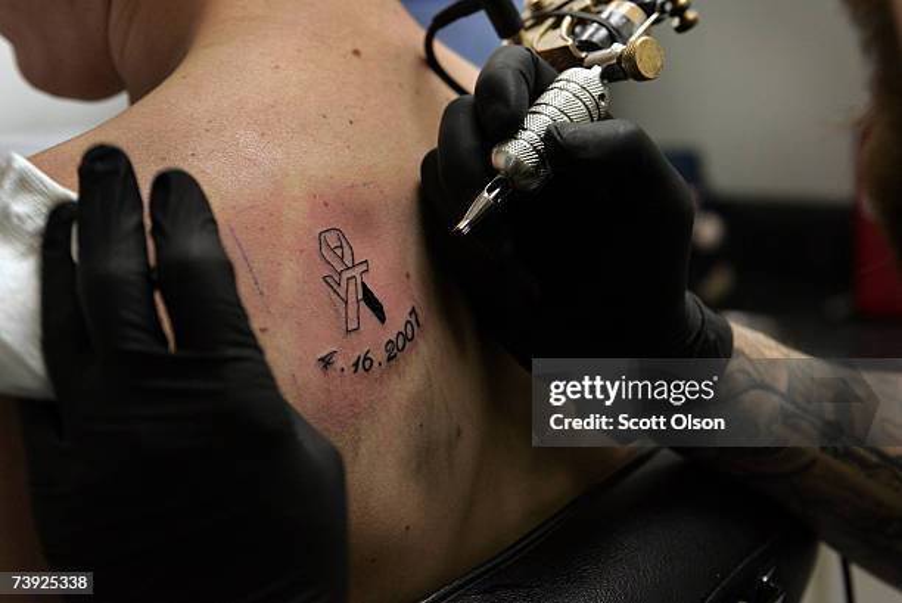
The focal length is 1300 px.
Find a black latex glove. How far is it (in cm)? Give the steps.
Location: (569, 233)
Edges: (451, 103), (696, 357)
Span in the image = √((696 − 451)² + (357 − 103)²) = 353 px
Real span ≈ 15.1 cm
Depth = focal length × real span ÷ span in the image = 1300 × 15.1 ÷ 353 = 55.6 cm
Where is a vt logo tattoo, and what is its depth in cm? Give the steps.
Location: (348, 279)
Edges: (327, 230), (382, 323)
Span in the image = √((382 − 327)² + (323 − 230)²) = 108 px
Real span ≈ 4.4 cm
Depth = focal length × real span ÷ span in the image = 1300 × 4.4 ÷ 108 = 53.0 cm
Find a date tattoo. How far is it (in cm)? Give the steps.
Location: (376, 357)
Edges: (324, 372), (422, 326)
Span in the image = √((422 − 324)² + (372 − 326)²) = 108 px
Real span ≈ 4.5 cm
Depth = focal length × real span ÷ span in the image = 1300 × 4.5 ÷ 108 = 54.2 cm
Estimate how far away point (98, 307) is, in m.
0.435
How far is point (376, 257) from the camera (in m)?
0.545
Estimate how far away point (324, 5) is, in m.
0.614
